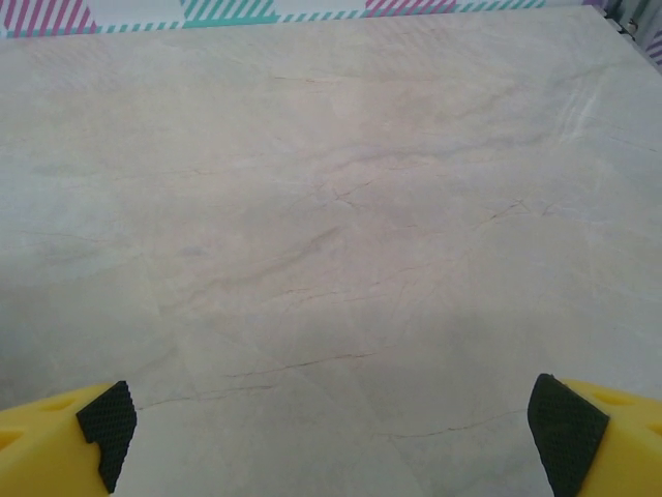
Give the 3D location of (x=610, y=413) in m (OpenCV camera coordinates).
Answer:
(0.050, 0.029, 0.071)

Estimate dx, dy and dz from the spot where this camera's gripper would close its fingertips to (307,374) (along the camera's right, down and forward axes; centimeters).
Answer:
(-0.9, 1.6, 7.4)

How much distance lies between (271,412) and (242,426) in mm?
12

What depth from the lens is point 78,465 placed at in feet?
0.242

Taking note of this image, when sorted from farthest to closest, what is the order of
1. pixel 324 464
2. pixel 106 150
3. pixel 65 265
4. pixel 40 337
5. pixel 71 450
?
pixel 106 150, pixel 65 265, pixel 40 337, pixel 324 464, pixel 71 450

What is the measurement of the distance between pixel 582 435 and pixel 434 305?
0.109 m

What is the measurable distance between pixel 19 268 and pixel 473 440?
227 mm

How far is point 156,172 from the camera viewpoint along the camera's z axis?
24.7 cm

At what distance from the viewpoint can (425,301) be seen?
0.609 feet

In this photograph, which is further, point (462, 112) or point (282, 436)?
point (462, 112)

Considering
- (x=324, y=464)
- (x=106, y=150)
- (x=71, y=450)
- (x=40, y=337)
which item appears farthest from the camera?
(x=106, y=150)

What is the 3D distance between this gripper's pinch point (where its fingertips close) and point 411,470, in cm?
7.3

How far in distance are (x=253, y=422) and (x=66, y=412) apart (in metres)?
0.091

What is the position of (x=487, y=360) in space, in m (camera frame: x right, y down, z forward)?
(0.067, 0.046, 0.168)

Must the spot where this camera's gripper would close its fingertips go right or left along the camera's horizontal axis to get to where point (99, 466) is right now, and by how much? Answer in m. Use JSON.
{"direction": "left", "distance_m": 0.047}

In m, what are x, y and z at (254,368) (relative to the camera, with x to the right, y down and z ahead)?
(-0.030, 0.049, 0.169)

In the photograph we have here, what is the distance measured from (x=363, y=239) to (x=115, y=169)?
0.531 feet

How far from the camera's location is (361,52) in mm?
330

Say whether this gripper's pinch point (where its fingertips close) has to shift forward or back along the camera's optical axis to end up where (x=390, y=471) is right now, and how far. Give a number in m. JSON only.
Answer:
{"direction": "forward", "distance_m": 0.051}

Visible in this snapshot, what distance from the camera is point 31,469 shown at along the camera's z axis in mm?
63

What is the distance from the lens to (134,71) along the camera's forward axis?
32.5 cm

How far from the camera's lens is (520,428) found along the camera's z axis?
15.1 centimetres

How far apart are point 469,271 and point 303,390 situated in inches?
3.77

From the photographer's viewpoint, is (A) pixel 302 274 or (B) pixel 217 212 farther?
(B) pixel 217 212

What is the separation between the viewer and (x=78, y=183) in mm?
244

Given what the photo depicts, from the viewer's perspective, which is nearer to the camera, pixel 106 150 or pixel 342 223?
pixel 342 223

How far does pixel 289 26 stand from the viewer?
0.364m
